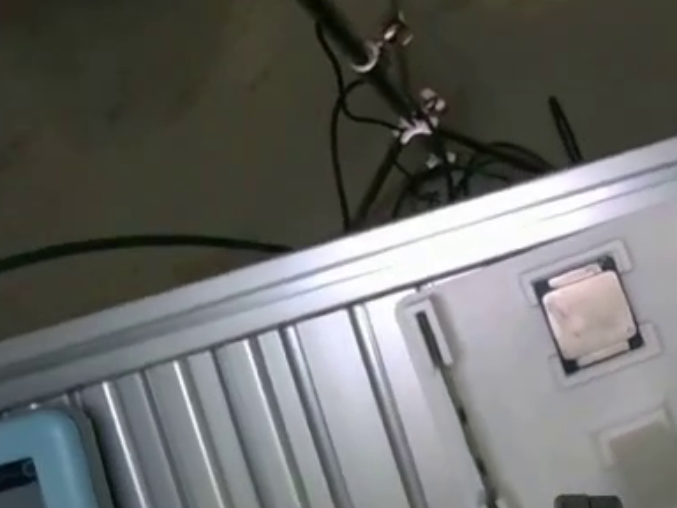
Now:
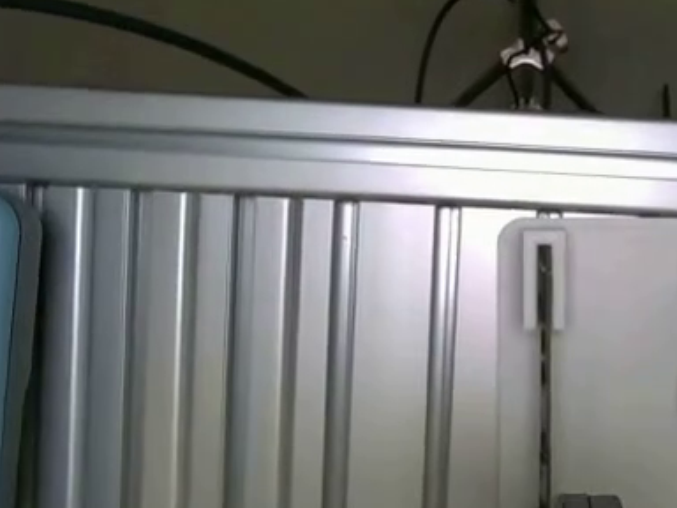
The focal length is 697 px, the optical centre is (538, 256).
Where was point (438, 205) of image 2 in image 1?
[348, 307]
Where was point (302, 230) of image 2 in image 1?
[263, 356]
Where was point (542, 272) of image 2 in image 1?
[426, 330]
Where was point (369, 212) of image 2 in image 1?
[304, 328]
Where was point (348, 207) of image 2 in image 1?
[290, 329]
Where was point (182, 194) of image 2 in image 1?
[174, 362]
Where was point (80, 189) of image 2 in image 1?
[104, 383]
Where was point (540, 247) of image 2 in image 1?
[417, 315]
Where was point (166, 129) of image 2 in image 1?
[147, 322]
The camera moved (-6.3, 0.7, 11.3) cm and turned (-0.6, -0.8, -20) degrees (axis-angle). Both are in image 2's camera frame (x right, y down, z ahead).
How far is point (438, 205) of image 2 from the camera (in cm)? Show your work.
Match in image 1: (348, 307)
Lens distortion: small
Corrected for the turn = (348, 307) rotated by (0.6, 0.8, 20) degrees = (354, 234)
Parallax in x = 354 - 438 = -84 px
Pixels from centre = 354 - 538 = -184 px
Depth = (focal length * move right - pixels from centre * move ahead) / parallax = (697 * (-6.3) - (-184) * 11.3) / (-84) = (-4391.1 - (-2079.2)) / (-84) = -2311.9 / (-84) = 27.5 cm
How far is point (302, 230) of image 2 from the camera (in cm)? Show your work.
Match in image 1: (263, 356)
Lens distortion: small
Corrected for the turn = (263, 356) rotated by (0.6, 0.8, 20) degrees = (258, 250)
Parallax in x = 258 - 302 = -44 px
Pixels from centre = 258 - 538 = -280 px
Depth = (focal length * move right - pixels from centre * move ahead) / parallax = (697 * (-6.3) - (-280) * 11.3) / (-44) = (-4391.1 - (-3164)) / (-44) = -1227.1 / (-44) = 27.9 cm
